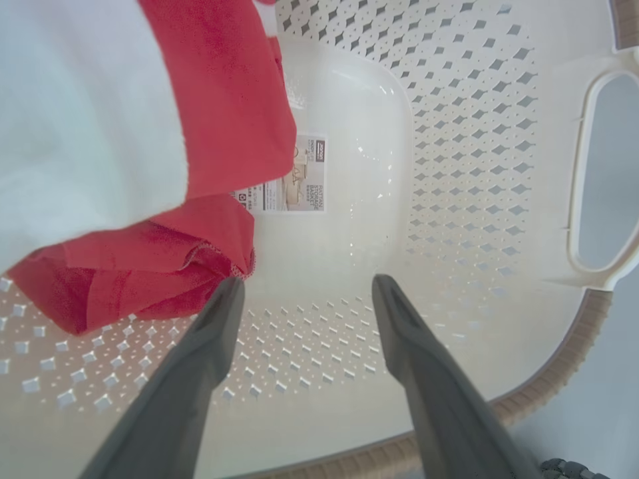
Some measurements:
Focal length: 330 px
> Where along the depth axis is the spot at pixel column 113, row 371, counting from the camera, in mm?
approximately 160 mm
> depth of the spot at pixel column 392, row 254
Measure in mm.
approximately 249 mm
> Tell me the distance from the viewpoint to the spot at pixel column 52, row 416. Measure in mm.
approximately 131 mm
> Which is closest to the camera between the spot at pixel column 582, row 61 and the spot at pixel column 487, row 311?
the spot at pixel column 582, row 61
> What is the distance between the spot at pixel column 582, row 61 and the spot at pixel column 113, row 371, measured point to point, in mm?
approximately 276 mm
